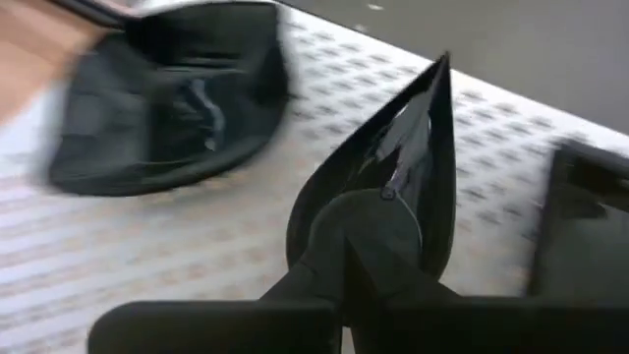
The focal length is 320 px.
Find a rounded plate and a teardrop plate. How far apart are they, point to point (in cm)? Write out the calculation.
Rounded plate: at (168, 108), depth ≈ 12.6 cm
Teardrop plate: at (418, 128), depth ≈ 10.7 cm
Offset in the image plane ≈ 9.3 cm
Depth offset = 12.6 − 10.7 = 1.9 cm
Total distance = √(offset in the image plane² + depth offset²) = √(9.3² + 1.9²) = 9.5 cm
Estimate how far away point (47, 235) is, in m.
0.12
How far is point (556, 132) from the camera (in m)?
0.14
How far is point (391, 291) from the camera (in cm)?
6.3
